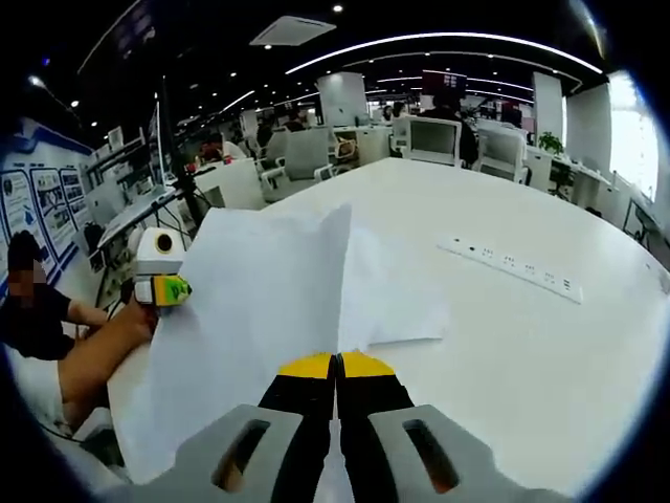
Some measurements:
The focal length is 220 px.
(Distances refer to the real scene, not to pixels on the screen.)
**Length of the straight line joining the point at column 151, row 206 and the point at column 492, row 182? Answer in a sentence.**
The real-world distance between the point at column 151, row 206 and the point at column 492, row 182 is approximately 1028 millimetres.

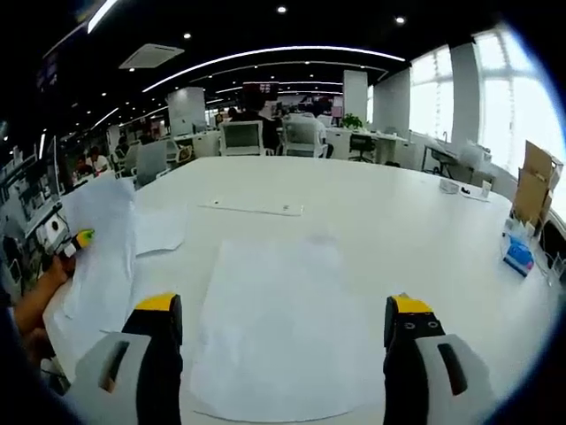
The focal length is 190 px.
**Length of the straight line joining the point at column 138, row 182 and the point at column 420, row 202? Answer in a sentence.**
The real-world distance between the point at column 138, row 182 and the point at column 420, row 202 is approximately 2529 millimetres.

